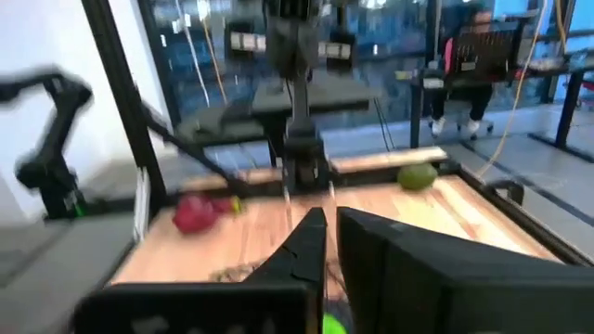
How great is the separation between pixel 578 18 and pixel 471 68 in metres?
2.369

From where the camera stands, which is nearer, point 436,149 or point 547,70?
point 436,149

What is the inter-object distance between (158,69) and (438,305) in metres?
3.924

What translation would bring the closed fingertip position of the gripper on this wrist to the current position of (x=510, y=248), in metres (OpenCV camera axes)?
(0.323, 0.112, 0.368)

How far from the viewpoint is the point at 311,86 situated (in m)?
1.265

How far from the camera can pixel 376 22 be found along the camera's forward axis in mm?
3272

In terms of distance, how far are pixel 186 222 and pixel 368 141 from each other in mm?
2831

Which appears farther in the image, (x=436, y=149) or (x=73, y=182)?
(x=436, y=149)

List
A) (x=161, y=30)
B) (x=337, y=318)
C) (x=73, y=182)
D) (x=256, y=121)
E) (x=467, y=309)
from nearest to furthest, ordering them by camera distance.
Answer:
(x=467, y=309) → (x=337, y=318) → (x=73, y=182) → (x=256, y=121) → (x=161, y=30)

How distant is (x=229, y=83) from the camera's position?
346.8 cm

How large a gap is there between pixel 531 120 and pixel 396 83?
1.560 meters

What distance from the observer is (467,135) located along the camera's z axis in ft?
10.316

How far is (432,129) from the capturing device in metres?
3.255

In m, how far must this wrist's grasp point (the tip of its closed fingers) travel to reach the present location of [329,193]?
0.591

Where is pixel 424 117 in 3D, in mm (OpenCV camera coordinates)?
(1391, -564, 3416)

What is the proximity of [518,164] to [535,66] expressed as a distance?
790 mm

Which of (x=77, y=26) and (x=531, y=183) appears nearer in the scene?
(x=531, y=183)

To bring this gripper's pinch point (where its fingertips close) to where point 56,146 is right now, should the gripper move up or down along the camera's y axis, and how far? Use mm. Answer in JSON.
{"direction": "up", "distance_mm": 67}

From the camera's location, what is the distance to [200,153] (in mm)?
688

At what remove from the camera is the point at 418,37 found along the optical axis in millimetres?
3348

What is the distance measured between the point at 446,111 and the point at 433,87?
110.1cm

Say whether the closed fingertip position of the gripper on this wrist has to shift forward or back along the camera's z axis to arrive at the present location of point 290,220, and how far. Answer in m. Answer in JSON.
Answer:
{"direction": "forward", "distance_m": 0.504}

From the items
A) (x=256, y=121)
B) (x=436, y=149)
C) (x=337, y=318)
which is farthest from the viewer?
(x=256, y=121)

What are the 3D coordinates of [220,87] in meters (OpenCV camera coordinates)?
(-0.956, -0.920, 3.482)

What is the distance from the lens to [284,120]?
3.310 feet

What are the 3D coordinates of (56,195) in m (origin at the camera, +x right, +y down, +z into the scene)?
(-0.572, 0.066, 0.688)

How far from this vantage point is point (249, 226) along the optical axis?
607 millimetres
